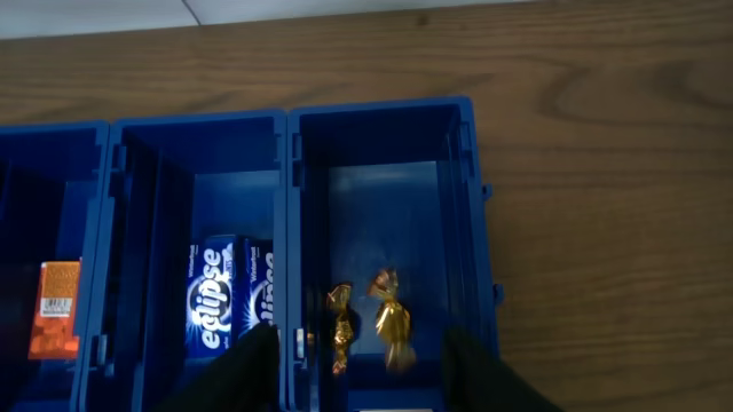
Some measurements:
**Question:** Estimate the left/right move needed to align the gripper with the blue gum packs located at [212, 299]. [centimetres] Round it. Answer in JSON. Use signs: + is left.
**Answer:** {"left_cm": 10}

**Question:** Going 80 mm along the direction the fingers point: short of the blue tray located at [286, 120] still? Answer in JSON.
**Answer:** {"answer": true}

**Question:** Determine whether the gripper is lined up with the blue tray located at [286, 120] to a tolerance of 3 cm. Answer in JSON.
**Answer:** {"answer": false}

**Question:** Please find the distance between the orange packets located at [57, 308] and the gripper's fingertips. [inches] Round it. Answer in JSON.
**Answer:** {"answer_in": 10}

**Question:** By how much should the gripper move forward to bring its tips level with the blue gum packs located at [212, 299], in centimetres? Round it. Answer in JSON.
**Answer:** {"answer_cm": 10}

